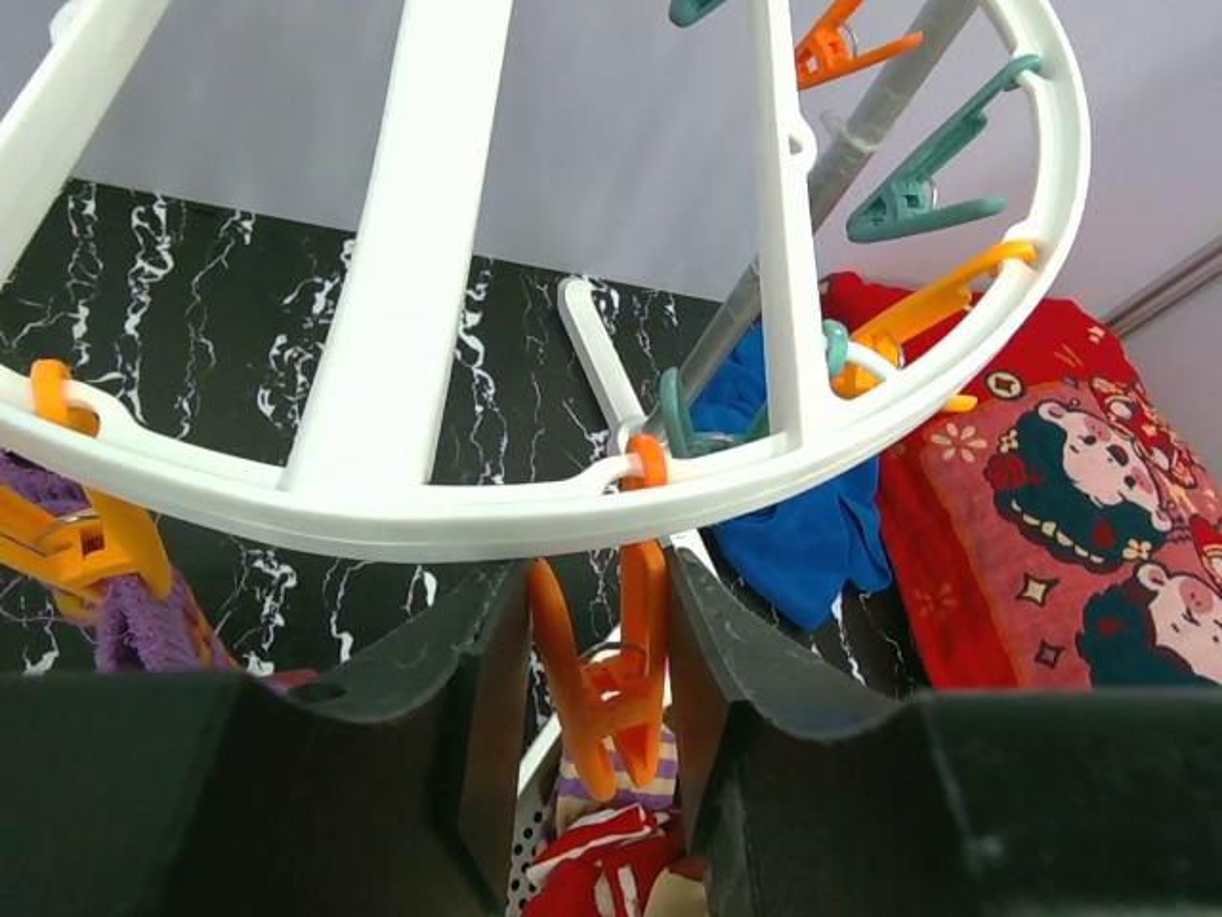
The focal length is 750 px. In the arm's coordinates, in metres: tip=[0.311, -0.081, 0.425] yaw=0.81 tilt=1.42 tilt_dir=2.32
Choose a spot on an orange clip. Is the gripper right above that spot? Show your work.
Orange clip: pixel (608, 698)
Going straight down, the gripper lands at: (604, 561)
Gap right in the image ≈ 0.004 m
Gap up in the image ≈ -0.026 m
Image right, in the arm's axes = (cos(yaw), sin(yaw)) = (cos(0.81), sin(0.81)) = (0.689, 0.724)
Image up, in the arm's axes = (-sin(yaw), cos(yaw)) = (-0.724, 0.689)
Move = gap right · image right + gap up · image up = 0.004 · (0.689, 0.724) + (-0.026) · (-0.724, 0.689) = (0.022, -0.015) m
Goal = tip + move = (0.311, -0.081) + (0.022, -0.015) = (0.333, -0.096) m
Distance to move = √(0.022² + (-0.015)²) = 0.027 m
Lined up (within 0.02 m)? 0.027 ≥ 0.02, so no
